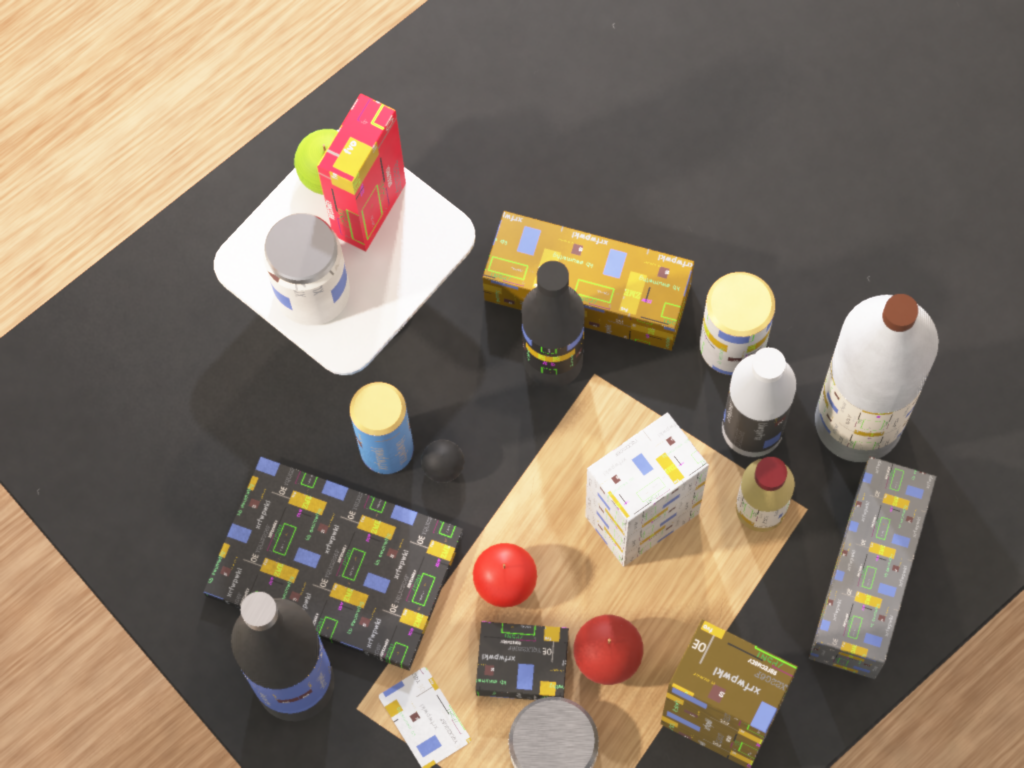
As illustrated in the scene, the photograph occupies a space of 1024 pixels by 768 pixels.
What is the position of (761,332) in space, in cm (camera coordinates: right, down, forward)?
(24.0, -5.0, 230.3)

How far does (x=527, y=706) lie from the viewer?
226.8 cm

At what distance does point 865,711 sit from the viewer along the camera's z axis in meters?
2.29

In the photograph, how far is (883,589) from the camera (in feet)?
7.41

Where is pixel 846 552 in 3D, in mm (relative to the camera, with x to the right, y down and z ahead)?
(317, 160, 2270)

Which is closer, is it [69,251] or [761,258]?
[761,258]

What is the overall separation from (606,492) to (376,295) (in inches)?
12.33

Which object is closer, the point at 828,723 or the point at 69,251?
the point at 828,723

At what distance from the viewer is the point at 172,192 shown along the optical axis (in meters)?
3.32

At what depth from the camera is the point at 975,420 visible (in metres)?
2.39

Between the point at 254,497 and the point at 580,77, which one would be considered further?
the point at 580,77

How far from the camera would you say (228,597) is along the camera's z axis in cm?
232.3

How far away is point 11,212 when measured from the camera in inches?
130.48

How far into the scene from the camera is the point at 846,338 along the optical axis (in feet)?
7.09

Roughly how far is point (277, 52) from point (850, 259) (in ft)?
3.97

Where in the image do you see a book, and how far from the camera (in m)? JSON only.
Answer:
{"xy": [337, 560], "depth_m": 2.333}

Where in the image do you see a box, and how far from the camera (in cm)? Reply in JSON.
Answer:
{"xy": [726, 693], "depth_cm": 211.3}

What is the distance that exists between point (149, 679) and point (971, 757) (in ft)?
3.47

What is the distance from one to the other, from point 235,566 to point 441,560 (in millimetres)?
201
